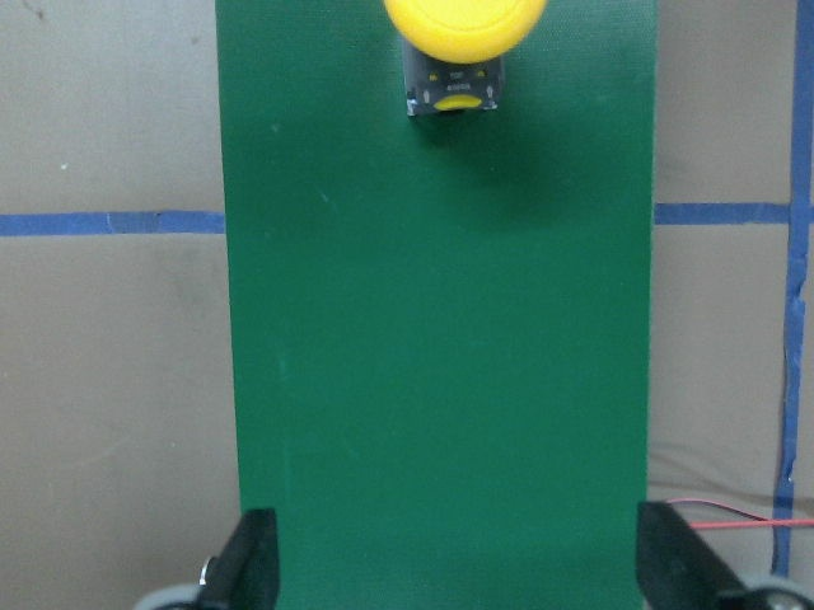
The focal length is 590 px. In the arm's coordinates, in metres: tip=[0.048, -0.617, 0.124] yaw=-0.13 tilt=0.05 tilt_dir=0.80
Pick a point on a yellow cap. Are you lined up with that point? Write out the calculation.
Yellow cap: at (463, 19)
Going straight down, the gripper lands at: (438, 453)
Offset right in the picture ~ 0.003 m
Offset up in the picture ~ 0.124 m
Picture right, in the arm's axes = (cos(yaw), sin(yaw)) = (cos(-0.13), sin(-0.13)) = (0.992, -0.130)
Picture up, in the arm's axes = (-sin(yaw), cos(yaw)) = (0.130, 0.992)
Move = offset right * picture right + offset up * picture up = 0.003 * (0.992, -0.130) + 0.124 * (0.130, 0.992) = (0.019, 0.123) m
Target = tip + move = (0.048, -0.617) + (0.019, 0.123) = (0.067, -0.494) m
Distance to move = sqrt(0.019**2 + 0.123**2) = 0.124 m
Lined up (within 0.02 m)? 0.124 >= 0.02, so no
